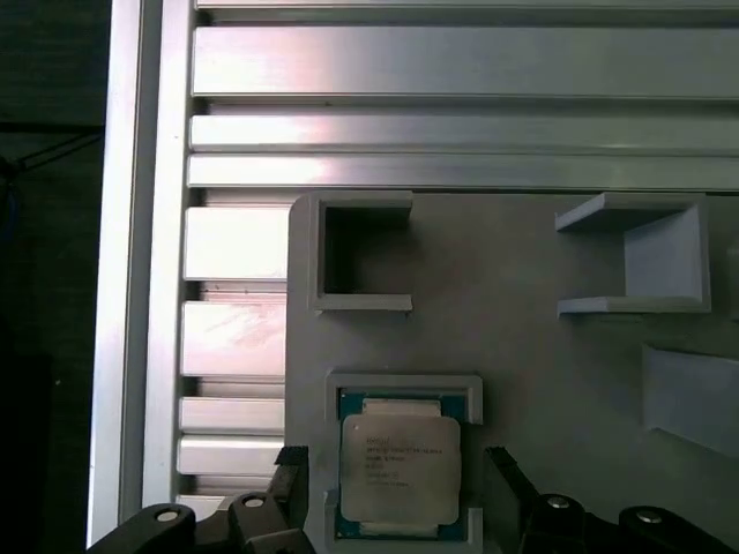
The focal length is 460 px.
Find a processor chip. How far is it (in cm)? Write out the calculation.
Position in the image: (401, 458)
Endpoints: (341, 467), (460, 467)
Span in the image = 460 - 341 = 119 px
Real span ≈ 4.3 cm
Depth = focal length * real span / span in the image = 460 * 4.3 / 119 = 16.6 cm
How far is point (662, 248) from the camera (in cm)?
15.8
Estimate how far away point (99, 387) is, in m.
0.190
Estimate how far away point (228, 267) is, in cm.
19.2
